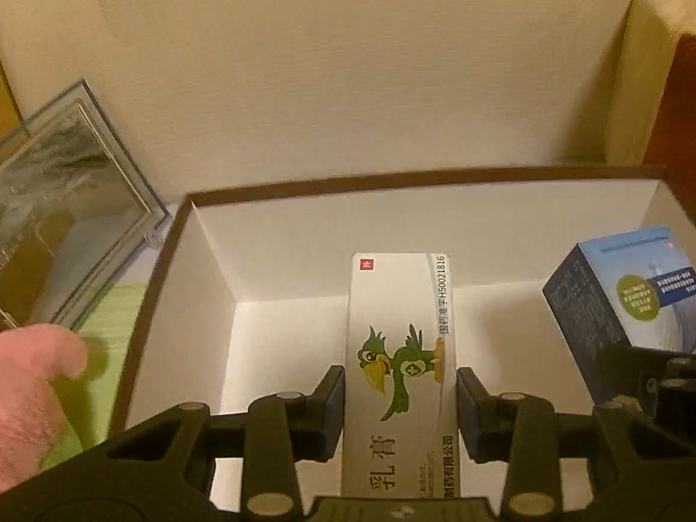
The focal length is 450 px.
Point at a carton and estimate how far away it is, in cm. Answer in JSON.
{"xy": [401, 449], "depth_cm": 12.8}
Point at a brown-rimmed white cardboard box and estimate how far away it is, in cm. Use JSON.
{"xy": [241, 316], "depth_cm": 34.6}
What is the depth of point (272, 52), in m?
0.356
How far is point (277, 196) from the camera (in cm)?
27.7
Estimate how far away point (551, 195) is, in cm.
29.2
